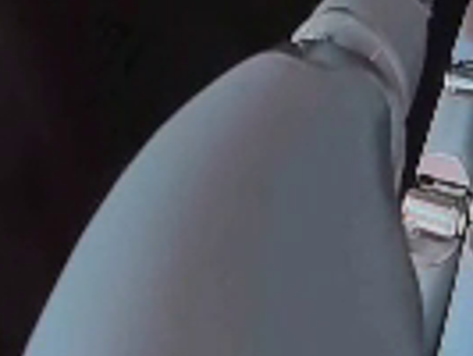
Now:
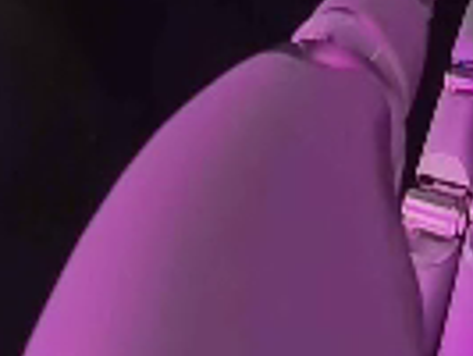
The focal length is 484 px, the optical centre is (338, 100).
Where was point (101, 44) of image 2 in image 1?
[94, 65]
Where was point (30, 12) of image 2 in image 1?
[24, 30]
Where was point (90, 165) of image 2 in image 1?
[82, 187]
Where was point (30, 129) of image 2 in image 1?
[22, 149]
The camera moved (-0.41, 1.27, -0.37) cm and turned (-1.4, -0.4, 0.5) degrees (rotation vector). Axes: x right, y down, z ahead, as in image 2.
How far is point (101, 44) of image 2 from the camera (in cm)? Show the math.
Same point in image 1: (94, 65)
Lens distortion: too large to triangulate
Depth ~ 70.4 cm
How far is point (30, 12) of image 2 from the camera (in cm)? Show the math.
Same point in image 1: (24, 30)
Lens distortion: too large to triangulate
Depth ~ 76.8 cm
